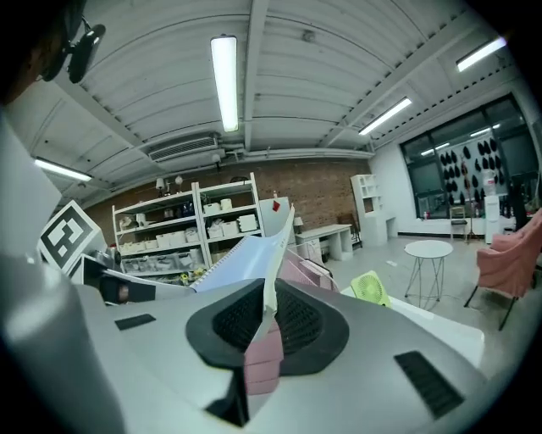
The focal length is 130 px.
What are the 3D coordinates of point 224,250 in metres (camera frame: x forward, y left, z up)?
(2.216, 0.812, -0.629)

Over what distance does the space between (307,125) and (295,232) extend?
7.617 ft

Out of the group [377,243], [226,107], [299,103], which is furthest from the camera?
[377,243]

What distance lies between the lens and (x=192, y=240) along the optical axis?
1995mm

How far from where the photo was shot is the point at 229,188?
223.8 cm

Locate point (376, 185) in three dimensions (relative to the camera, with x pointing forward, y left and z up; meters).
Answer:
(3.117, -3.220, 0.927)

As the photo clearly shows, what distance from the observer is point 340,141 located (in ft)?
9.626

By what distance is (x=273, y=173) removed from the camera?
2913 millimetres

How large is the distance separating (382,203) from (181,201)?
5371 millimetres

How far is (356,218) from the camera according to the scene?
3.207 meters

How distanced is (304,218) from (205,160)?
252.3 centimetres

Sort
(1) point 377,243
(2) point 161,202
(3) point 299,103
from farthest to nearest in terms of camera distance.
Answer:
(1) point 377,243
(2) point 161,202
(3) point 299,103

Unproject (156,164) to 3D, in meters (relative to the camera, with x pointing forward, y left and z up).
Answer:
(1.967, 2.279, 1.033)

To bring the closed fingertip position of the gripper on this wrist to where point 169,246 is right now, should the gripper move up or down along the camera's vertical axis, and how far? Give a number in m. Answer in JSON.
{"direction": "down", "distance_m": 0.469}

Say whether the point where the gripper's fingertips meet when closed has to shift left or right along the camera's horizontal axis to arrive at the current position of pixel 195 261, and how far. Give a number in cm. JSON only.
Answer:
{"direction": "left", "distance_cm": 122.2}

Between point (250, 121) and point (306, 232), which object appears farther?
point (306, 232)

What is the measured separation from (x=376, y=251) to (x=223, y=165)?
408.7cm

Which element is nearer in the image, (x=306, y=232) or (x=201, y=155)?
(x=201, y=155)

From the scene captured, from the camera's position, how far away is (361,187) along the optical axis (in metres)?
2.971

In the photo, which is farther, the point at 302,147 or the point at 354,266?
the point at 302,147

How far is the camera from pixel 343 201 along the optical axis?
3.162 metres

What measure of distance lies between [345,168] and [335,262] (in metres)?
2.623

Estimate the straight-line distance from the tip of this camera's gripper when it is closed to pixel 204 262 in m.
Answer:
2.339

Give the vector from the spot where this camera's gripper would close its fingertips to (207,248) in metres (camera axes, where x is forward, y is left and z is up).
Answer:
(1.845, 1.021, -0.488)

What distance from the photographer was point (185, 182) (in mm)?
2564

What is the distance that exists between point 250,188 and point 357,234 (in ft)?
9.735

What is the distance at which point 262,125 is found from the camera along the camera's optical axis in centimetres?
213.7
